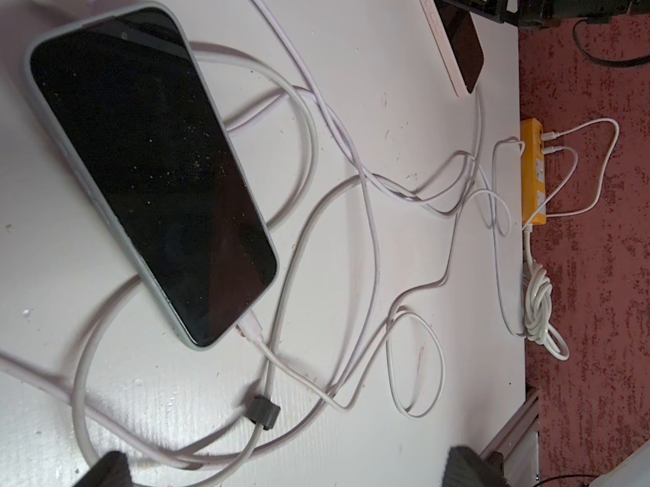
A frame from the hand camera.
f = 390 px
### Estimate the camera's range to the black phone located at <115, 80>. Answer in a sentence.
The black phone located at <115, 80> is at a depth of 16.9 cm.

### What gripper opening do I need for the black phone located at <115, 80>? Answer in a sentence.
The black phone located at <115, 80> has a width of 7.5 cm.

